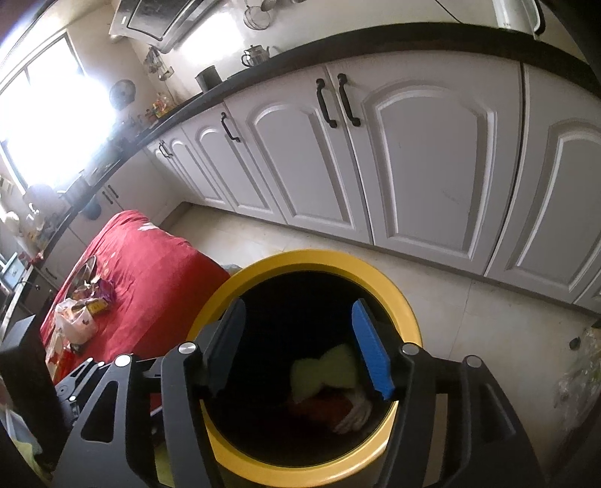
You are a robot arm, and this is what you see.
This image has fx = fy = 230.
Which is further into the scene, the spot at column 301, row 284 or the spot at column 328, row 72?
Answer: the spot at column 328, row 72
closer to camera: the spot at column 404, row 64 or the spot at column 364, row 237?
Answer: the spot at column 404, row 64
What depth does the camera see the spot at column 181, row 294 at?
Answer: approximately 26.4 cm
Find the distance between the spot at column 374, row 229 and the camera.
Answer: approximately 70.6 cm
